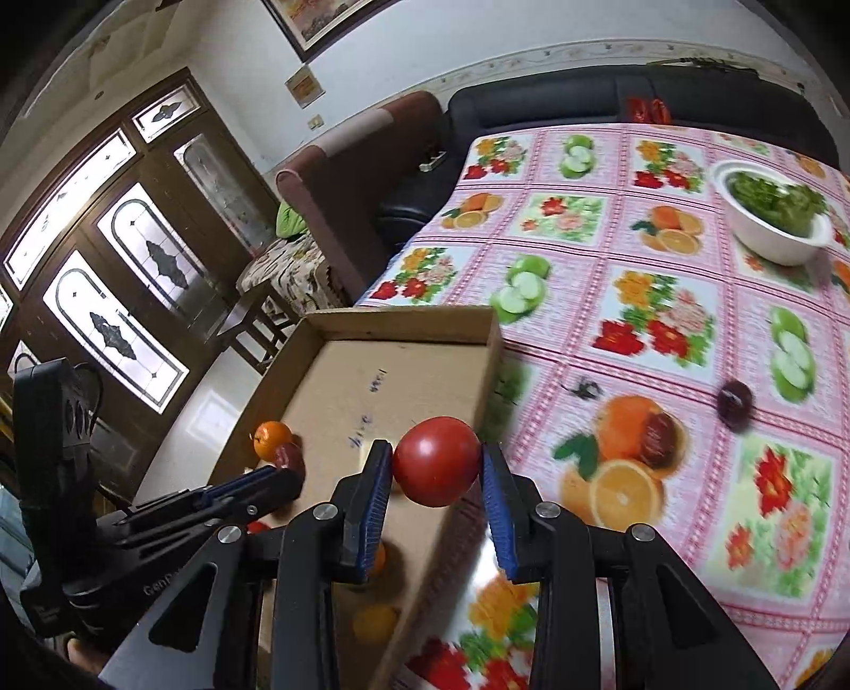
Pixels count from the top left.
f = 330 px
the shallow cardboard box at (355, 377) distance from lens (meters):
0.281
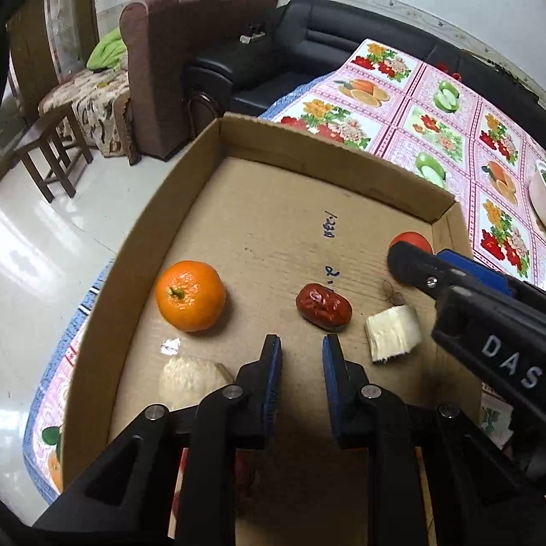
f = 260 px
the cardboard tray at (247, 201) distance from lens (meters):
0.174
